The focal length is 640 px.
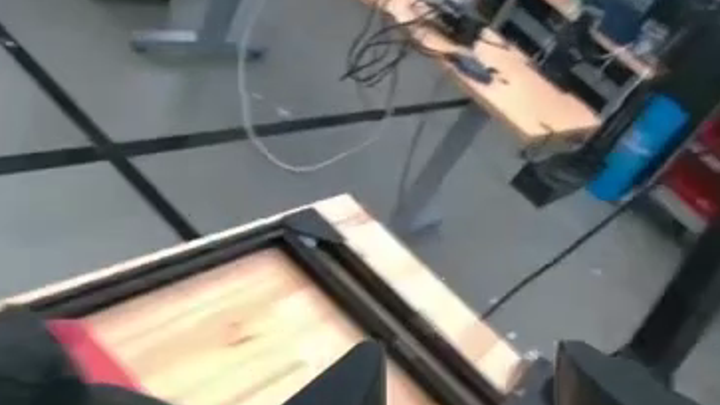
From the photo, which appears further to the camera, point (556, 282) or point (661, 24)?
point (661, 24)

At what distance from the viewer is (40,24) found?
264.4 centimetres

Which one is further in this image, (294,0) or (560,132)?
(294,0)

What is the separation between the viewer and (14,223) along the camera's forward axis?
70.57 inches

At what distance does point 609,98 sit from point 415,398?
13.391ft

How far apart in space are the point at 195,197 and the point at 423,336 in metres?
1.68

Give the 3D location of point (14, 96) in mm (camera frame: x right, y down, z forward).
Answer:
(-1114, -337, 2222)

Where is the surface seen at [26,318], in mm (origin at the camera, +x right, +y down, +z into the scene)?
(-182, 65, 363)

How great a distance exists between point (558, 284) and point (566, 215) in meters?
0.86

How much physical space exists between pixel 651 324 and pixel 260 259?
1.325ft

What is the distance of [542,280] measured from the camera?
3078 mm

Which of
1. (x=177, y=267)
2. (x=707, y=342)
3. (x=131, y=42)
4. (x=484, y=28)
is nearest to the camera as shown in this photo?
(x=177, y=267)

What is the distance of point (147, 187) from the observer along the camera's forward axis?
2187mm

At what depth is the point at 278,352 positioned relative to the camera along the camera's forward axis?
0.61m

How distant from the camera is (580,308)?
3.06 m

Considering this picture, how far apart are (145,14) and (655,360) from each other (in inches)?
120.43

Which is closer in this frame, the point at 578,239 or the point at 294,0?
the point at 578,239

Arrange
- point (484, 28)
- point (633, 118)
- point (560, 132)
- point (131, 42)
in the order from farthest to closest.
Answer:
point (633, 118) → point (131, 42) → point (484, 28) → point (560, 132)

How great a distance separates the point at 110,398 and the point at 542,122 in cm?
178.2

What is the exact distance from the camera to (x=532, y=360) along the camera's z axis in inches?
30.24

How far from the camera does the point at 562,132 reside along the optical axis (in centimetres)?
202.1

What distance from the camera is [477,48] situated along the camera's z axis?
221.7cm

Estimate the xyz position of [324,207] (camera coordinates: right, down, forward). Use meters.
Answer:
(-0.043, 0.008, 0.832)
